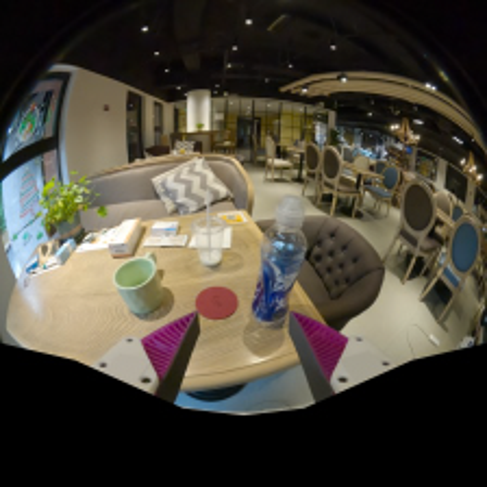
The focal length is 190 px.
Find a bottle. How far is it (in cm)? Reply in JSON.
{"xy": [283, 248], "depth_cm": 25.2}
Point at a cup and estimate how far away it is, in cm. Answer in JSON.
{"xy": [138, 292], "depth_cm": 30.8}
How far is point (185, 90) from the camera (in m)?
3.70
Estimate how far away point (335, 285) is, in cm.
73.3
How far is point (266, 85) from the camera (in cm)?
425.0
